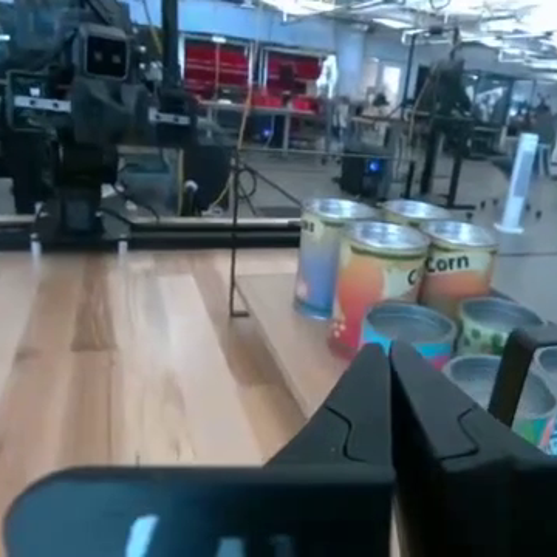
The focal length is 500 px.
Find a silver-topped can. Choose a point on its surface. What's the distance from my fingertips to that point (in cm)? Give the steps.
Where the fingertips would meet: pixel (376, 369), depth ≈ 10.9 cm
Silver-topped can: pixel (328, 214), depth ≈ 44.7 cm
Forward = object depth - fingertip depth = 44.7 - 10.9 = 33.8 cm
Right of the fingertips ≈ -0.9 cm
Down from the fingertips ≈ -8.0 cm
Straight-line distance = sqrt(forward^2 + right^2 + down^2) = sqrt(33.8^2 + (-0.9)^2 + (-8.0)^2) = 34.7 cm
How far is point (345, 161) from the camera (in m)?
4.334
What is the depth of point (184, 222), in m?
0.838
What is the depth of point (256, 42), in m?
4.036
